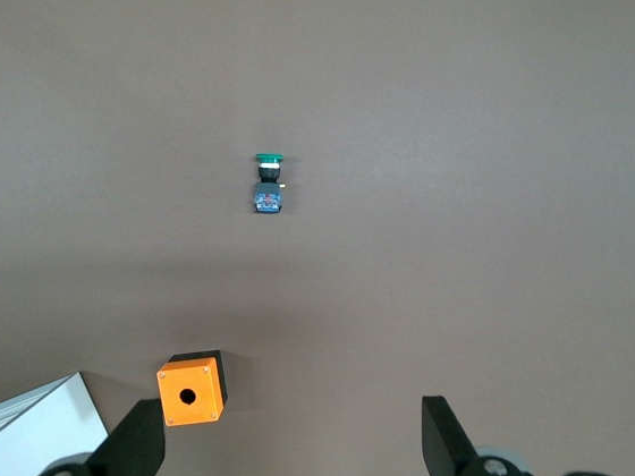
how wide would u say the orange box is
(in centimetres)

8.8 centimetres.

